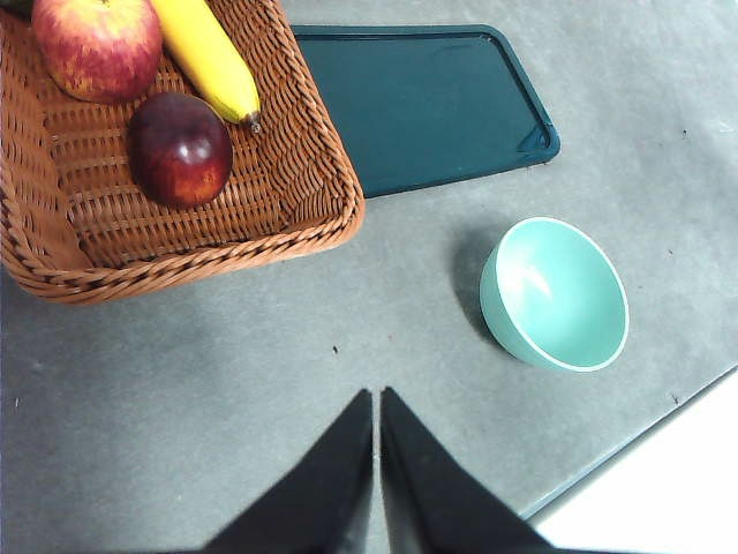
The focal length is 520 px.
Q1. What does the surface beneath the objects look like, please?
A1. It is a grey, table-like surface with a few small dark specks.

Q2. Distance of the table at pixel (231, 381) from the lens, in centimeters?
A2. 32.3

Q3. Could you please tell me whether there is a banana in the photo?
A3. Yes, there is a banana in the photo.

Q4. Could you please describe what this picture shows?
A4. A brown woven basket holding a yellow banana and two round reddish fruits sits on a grey surface near a dark teal tray and a tilted mint-green bowl, with dark gripper fingers at the bottom edge.

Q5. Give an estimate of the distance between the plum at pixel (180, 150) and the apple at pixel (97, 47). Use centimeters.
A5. 7.5

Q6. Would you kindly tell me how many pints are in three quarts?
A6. There are six pints in three quarts.

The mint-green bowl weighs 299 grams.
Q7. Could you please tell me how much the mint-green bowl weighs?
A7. The mint-green bowl weighs 299 grams.

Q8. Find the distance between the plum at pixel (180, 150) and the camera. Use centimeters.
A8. 29.3

